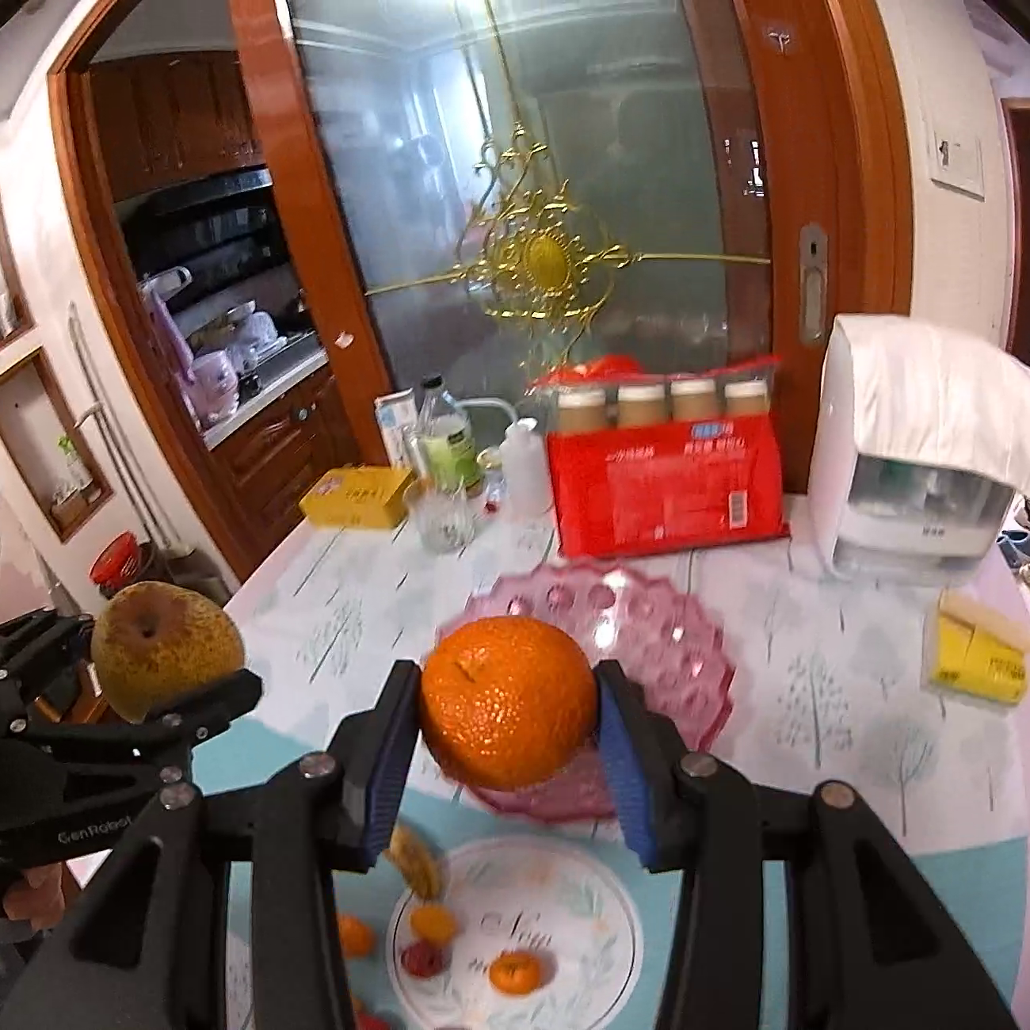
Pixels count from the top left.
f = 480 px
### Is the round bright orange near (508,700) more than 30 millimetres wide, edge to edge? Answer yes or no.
Yes.

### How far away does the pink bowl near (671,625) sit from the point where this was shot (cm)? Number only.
44.8

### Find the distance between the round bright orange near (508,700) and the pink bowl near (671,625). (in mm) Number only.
385

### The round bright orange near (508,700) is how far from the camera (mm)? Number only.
101

